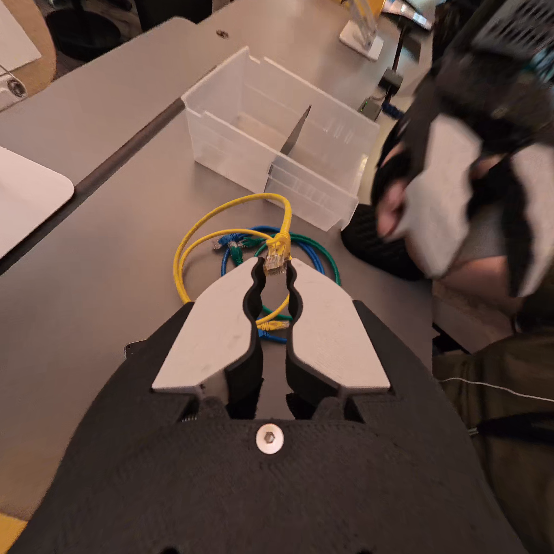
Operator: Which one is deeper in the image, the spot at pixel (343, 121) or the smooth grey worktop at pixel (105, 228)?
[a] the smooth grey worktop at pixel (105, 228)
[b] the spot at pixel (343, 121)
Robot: [b] the spot at pixel (343, 121)
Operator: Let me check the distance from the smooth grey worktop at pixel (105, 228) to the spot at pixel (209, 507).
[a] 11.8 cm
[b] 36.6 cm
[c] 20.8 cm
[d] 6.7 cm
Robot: [b] 36.6 cm
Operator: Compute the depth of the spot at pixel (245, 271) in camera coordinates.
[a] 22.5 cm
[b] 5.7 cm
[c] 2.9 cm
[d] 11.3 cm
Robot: [d] 11.3 cm
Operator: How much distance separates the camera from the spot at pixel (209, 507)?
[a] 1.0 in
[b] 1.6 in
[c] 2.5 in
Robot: [b] 1.6 in
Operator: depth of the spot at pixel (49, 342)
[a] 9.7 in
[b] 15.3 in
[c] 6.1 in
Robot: [a] 9.7 in
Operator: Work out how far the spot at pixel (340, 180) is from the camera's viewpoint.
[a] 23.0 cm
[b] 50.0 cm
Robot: [b] 50.0 cm
